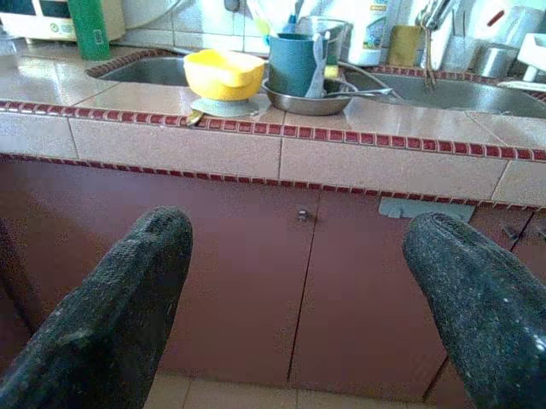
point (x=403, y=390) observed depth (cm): 83
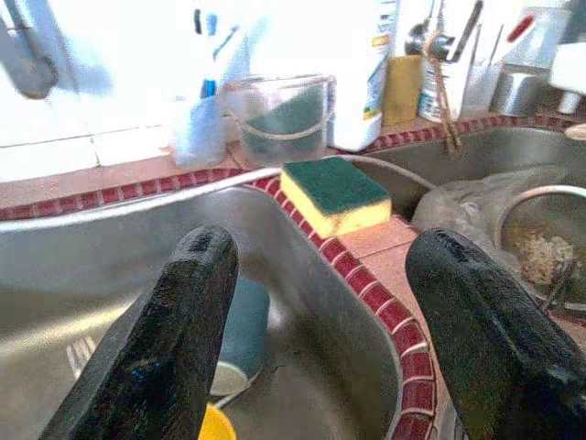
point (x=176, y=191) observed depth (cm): 38
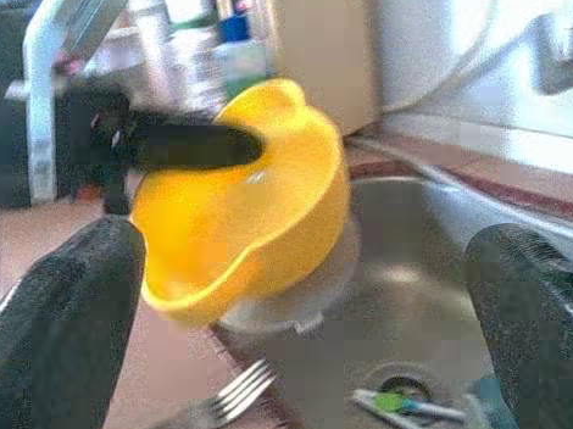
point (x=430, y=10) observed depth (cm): 59
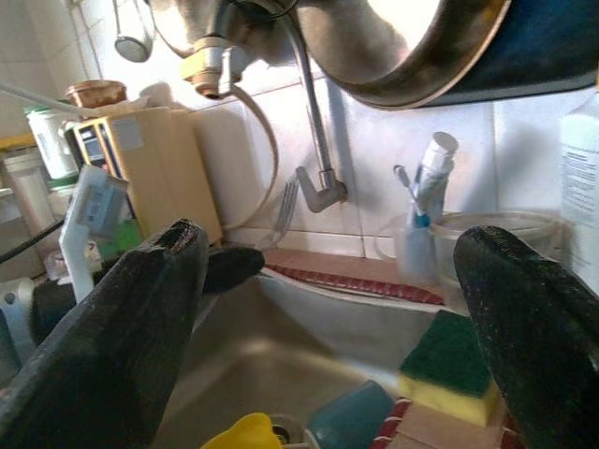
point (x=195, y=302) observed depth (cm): 9
